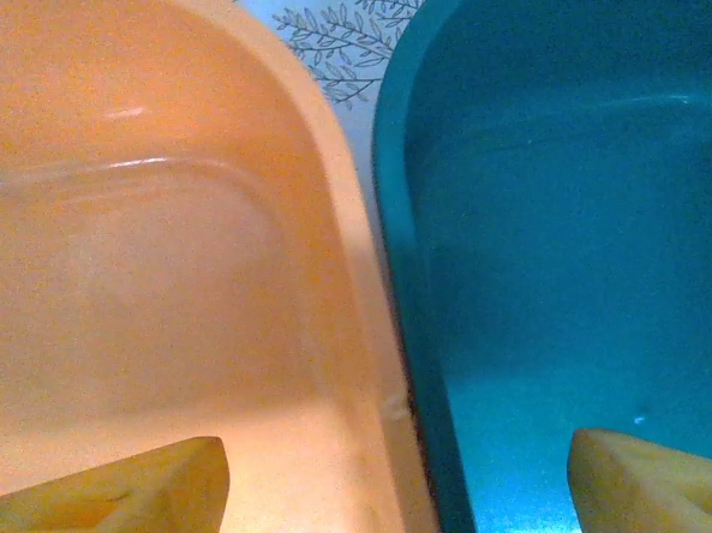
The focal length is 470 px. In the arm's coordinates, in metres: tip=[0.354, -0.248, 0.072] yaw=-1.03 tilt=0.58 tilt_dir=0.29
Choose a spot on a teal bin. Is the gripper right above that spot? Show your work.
Teal bin: at (572, 153)
Going straight down, the gripper lands at: (397, 457)
Offset right in the picture ~ 0.068 m
Offset up in the picture ~ 0.085 m
Picture right, in the arm's axes = (cos(yaw), sin(yaw)) = (cos(-1.03), sin(-1.03)) = (0.515, -0.857)
Picture up, in the arm's axes = (-sin(yaw), cos(yaw)) = (0.857, 0.515)
Move = offset right * picture right + offset up * picture up = 0.068 * (0.515, -0.857) + 0.085 * (0.857, 0.515) = (0.108, -0.015) m
Target = tip + move = (0.354, -0.248) + (0.108, -0.015) = (0.462, -0.263) m
Distance to move = sqrt(0.108**2 + (-0.015)**2) = 0.109 m
Lined up (within 0.02 m)? 0.109 >= 0.02, so no
